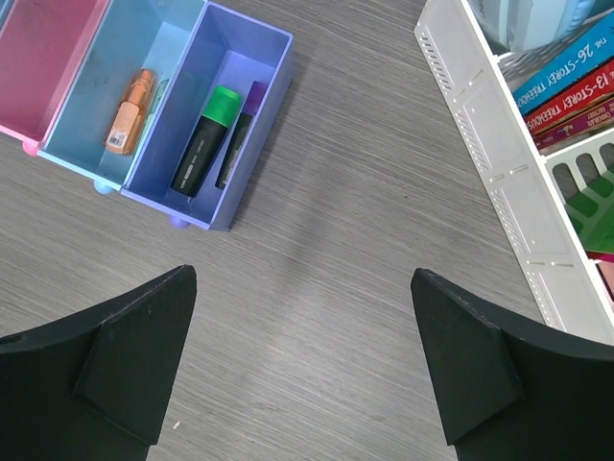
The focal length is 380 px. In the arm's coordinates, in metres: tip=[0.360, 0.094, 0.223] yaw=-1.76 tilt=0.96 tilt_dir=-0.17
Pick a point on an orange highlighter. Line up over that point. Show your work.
Orange highlighter: pixel (129, 122)
Going straight down, the gripper lands at: (311, 269)
Gap right in the picture ≈ -0.172 m
Gap up in the picture ≈ 0.135 m
Picture right, in the arm's axes = (cos(yaw), sin(yaw)) = (cos(-1.76), sin(-1.76)) = (-0.188, -0.982)
Picture up, in the arm's axes = (-sin(yaw), cos(yaw)) = (0.982, -0.188)
Move = gap right × picture right + gap up × picture up = -0.172 × (-0.188, -0.982) + 0.135 × (0.982, -0.188) = (0.165, 0.144) m
Goal = tip + move = (0.360, 0.094) + (0.165, 0.144) = (0.525, 0.238) m
Distance to move = √(0.165² + 0.144²) = 0.219 m
Lined up before moving (within 0.02 m)? 0.219 ≥ 0.02, so no
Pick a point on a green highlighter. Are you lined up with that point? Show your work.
Green highlighter: pixel (221, 112)
Going straight down, the gripper lands at: (311, 269)
Gap right in the picture ≈ -0.084 m
Gap up in the picture ≈ 0.142 m
Picture right, in the arm's axes = (cos(yaw), sin(yaw)) = (cos(-1.76), sin(-1.76)) = (-0.188, -0.982)
Picture up, in the arm's axes = (-sin(yaw), cos(yaw)) = (0.982, -0.188)
Move = gap right × picture right + gap up × picture up = -0.084 × (-0.188, -0.982) + 0.142 × (0.982, -0.188) = (0.155, 0.056) m
Goal = tip + move = (0.360, 0.094) + (0.155, 0.056) = (0.515, 0.150) m
Distance to move = √(0.155² + 0.056²) = 0.165 m
Lined up (within 0.02 m)? 0.165 ≥ 0.02, so no
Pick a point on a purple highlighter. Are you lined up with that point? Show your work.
Purple highlighter: pixel (256, 88)
Going straight down, the gripper lands at: (311, 269)
Gap right in the picture ≈ -0.052 m
Gap up in the picture ≈ 0.166 m
Picture right, in the arm's axes = (cos(yaw), sin(yaw)) = (cos(-1.76), sin(-1.76)) = (-0.188, -0.982)
Picture up, in the arm's axes = (-sin(yaw), cos(yaw)) = (0.982, -0.188)
Move = gap right × picture right + gap up × picture up = -0.052 × (-0.188, -0.982) + 0.166 × (0.982, -0.188) = (0.173, 0.020) m
Goal = tip + move = (0.360, 0.094) + (0.173, 0.020) = (0.533, 0.114) m
Distance to move = √(0.173² + 0.020²) = 0.174 m
Lined up (within 0.02 m)? 0.174 ≥ 0.02, so no
